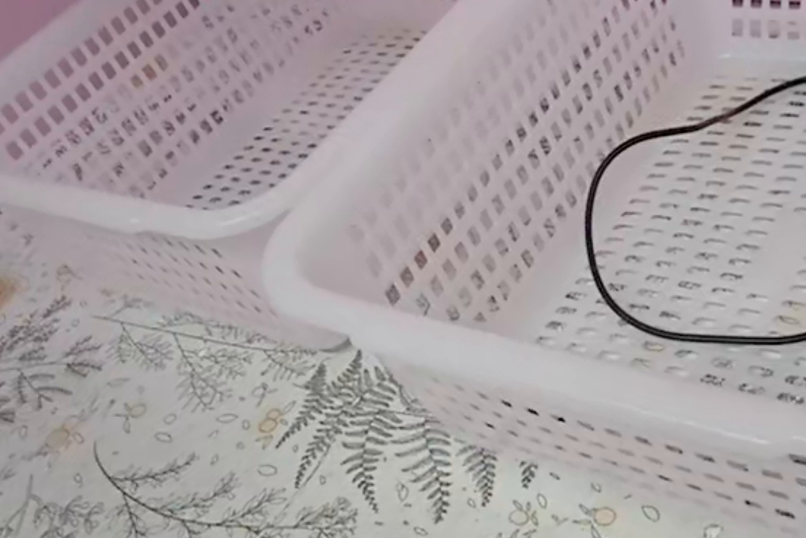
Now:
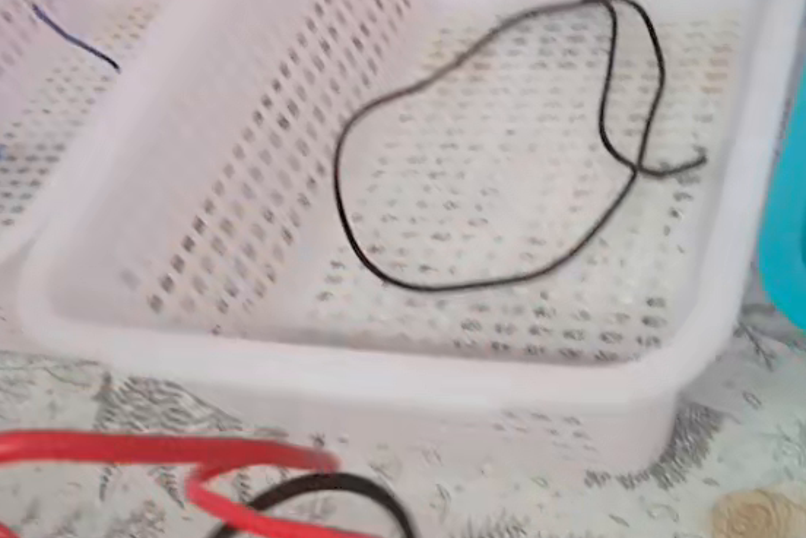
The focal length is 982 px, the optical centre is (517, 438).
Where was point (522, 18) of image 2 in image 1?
[802, 81]
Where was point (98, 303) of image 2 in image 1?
[345, 277]
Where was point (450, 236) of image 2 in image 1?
[699, 286]
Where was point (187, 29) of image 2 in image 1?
[473, 32]
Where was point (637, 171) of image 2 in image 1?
out of view
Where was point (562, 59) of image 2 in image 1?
out of view
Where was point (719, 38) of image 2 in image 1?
out of view
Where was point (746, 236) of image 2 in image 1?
out of view
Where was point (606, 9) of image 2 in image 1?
out of view
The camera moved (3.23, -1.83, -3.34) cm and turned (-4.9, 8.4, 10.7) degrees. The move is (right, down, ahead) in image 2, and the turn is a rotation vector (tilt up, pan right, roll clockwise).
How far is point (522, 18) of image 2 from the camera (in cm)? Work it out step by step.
Same point in image 1: (802, 81)
Lens distortion: small, but non-square pixels can throw off triangulation
Depth ≈ 53.8 cm
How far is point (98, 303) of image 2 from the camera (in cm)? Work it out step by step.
Same point in image 1: (345, 277)
Lens distortion: small, but non-square pixels can throw off triangulation
Depth ≈ 37.6 cm
